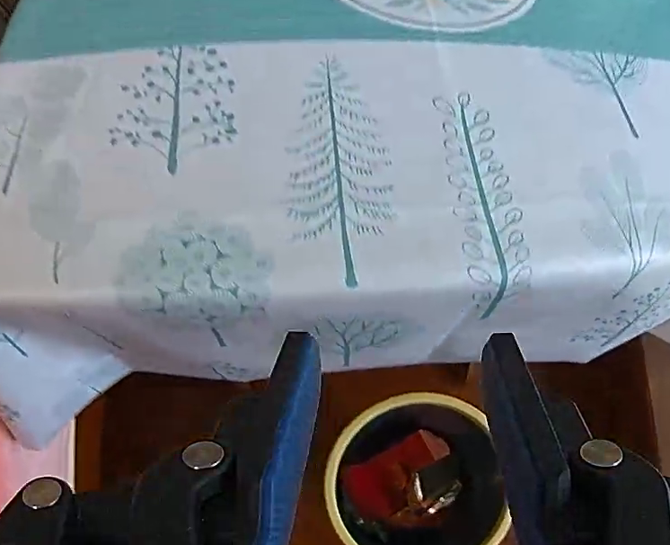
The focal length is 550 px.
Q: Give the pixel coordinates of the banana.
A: I don't see the banana anywhere in the frame.
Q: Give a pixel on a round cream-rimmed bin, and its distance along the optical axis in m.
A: column 418, row 485, 0.74 meters
